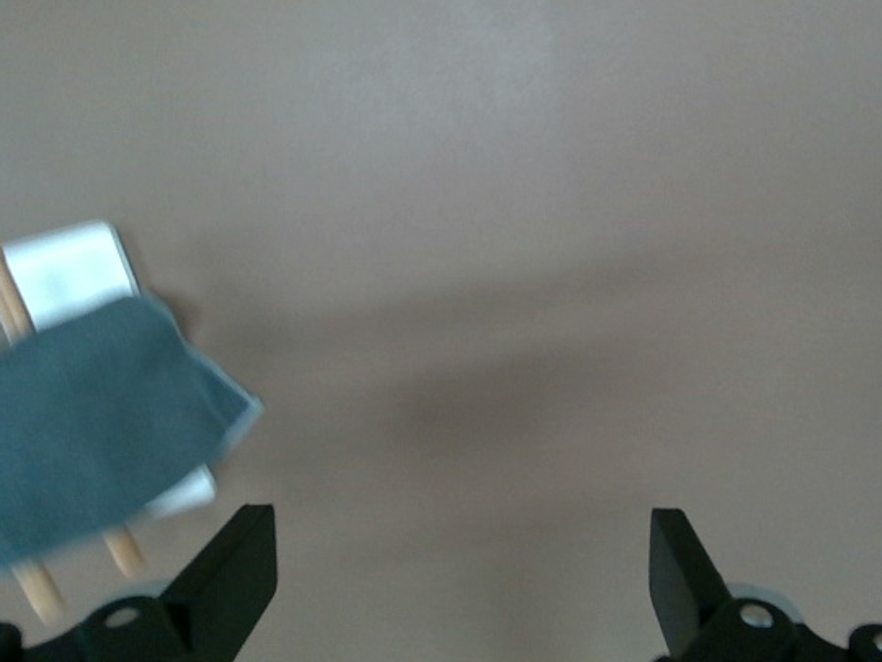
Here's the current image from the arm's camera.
In which direction and by how much should the end effector translate sideways to align with the towel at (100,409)?
A. right 271 mm
B. left 271 mm
B

Robot, how far forward along the approach axis is the towel from your fingertips?
A. 517 mm
B. 266 mm
B

